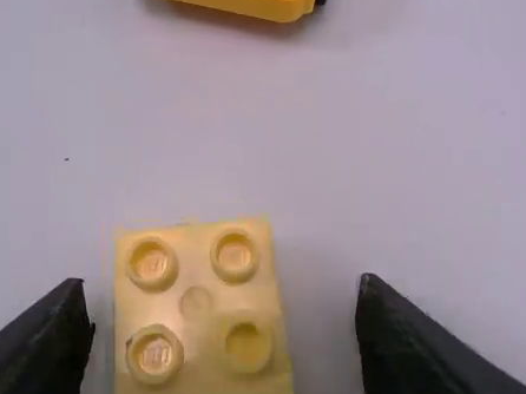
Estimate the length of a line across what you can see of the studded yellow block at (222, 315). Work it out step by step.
True size ≈ 3.1 cm
Opposite edges: (116, 315), (282, 315)
Apparent size = 282 - 116 = 166 px
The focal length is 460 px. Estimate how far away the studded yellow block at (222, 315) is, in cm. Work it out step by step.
Distance = focal length × true size / apparent size = 460 × 3.1 / 166 = 8.6 cm
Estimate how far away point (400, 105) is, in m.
0.13
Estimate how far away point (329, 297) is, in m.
0.11
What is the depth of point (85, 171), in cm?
12.1
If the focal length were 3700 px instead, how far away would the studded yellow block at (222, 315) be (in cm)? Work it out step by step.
Distance = focal length × true size / apparent size = 3700 × 3.1 / 166 = 69.1 cm
